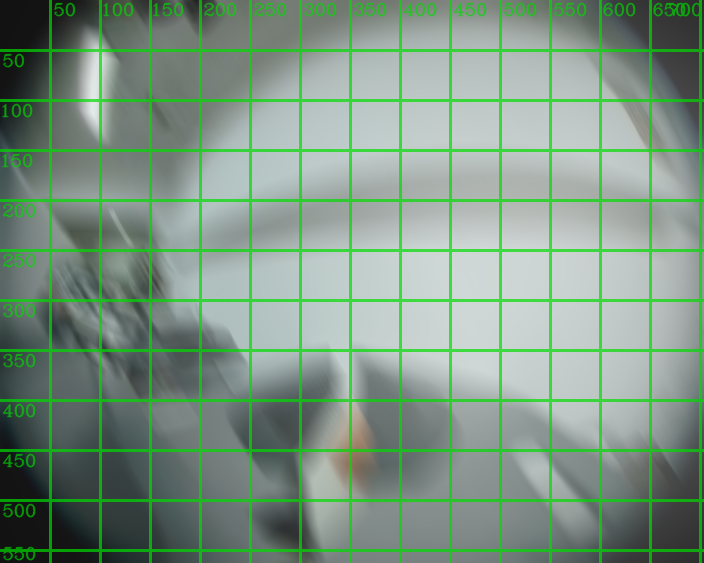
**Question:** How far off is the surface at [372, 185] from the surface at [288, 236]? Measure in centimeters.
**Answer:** 46.0 centimetres

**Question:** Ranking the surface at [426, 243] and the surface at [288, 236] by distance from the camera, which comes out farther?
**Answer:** the surface at [288, 236]

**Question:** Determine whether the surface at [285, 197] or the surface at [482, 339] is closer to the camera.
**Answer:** the surface at [482, 339]

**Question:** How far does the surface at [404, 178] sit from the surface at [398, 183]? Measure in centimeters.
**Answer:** 2.9 centimetres

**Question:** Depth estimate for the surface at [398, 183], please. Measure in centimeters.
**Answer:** 49.4 centimetres

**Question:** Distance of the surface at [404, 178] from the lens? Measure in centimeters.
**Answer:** 46.7 centimetres

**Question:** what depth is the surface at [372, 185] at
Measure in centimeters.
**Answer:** 52.1 centimetres

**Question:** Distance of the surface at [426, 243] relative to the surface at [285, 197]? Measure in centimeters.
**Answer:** 56.6 centimetres

